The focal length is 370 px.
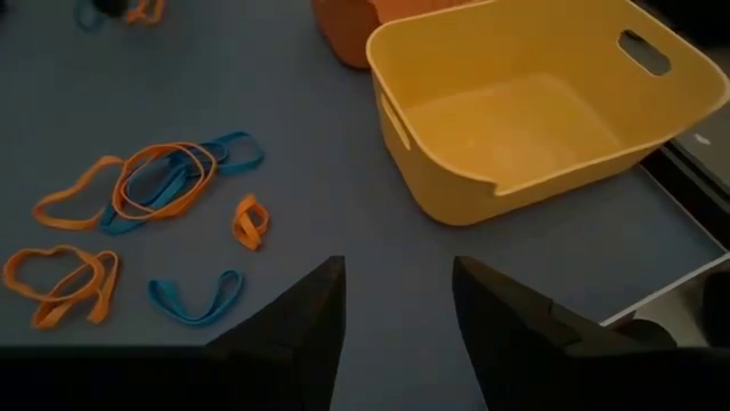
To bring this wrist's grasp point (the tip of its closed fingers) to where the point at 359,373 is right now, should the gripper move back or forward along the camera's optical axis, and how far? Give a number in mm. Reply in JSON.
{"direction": "forward", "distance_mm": 100}

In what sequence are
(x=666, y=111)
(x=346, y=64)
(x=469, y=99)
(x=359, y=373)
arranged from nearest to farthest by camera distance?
(x=359, y=373), (x=666, y=111), (x=469, y=99), (x=346, y=64)

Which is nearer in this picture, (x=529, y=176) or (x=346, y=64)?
(x=529, y=176)

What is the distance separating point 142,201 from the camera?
266 millimetres

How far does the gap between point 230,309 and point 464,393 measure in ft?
0.479

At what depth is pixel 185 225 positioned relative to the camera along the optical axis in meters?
0.260

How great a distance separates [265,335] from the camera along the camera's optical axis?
0.061 metres

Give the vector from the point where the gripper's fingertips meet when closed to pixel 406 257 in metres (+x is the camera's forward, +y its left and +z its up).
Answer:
(0.138, -0.015, -0.015)

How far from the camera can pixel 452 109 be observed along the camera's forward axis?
317 mm

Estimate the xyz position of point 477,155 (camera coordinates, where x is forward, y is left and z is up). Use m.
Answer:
(0.291, -0.086, 0.040)

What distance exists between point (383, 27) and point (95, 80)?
0.918 ft

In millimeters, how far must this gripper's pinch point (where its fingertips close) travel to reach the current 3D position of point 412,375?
127

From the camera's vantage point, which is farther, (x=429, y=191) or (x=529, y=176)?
(x=529, y=176)

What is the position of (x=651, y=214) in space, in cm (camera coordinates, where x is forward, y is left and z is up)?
(26.6, -20.6, -0.5)

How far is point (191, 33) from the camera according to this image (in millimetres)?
378

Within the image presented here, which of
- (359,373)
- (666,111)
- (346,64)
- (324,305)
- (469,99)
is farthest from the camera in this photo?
(346,64)

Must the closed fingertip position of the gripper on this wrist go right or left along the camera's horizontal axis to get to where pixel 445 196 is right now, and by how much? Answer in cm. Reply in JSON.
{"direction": "right", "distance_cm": 3.6}

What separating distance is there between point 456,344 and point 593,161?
5.47 inches

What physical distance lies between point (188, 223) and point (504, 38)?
281 millimetres

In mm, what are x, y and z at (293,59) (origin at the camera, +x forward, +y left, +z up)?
(356, 72, 142)

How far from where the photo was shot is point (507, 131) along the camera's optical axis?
0.997ft

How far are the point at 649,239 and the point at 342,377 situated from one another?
0.228 m

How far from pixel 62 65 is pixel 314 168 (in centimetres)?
28.1

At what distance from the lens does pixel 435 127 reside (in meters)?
0.306

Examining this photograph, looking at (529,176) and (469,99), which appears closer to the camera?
(529,176)

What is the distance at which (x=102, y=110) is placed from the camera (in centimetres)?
32.0

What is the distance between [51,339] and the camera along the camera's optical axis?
0.218 metres
